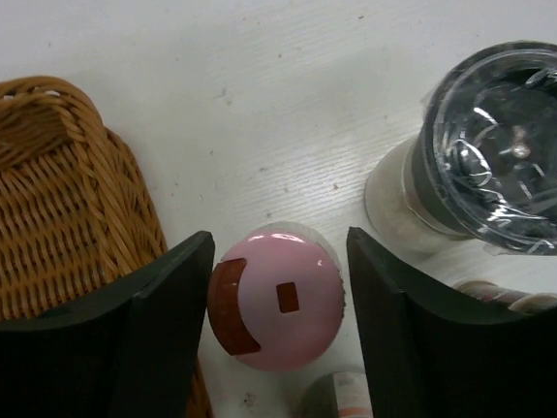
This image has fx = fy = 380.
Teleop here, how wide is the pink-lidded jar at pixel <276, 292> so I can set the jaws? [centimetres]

It's about 4.5 centimetres across.

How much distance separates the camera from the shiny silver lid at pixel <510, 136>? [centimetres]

Around 11.0 centimetres.

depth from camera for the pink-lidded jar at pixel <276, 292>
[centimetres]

That's 12.5 centimetres.

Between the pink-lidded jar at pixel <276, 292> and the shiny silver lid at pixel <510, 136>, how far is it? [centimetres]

Just about 8.6 centimetres.

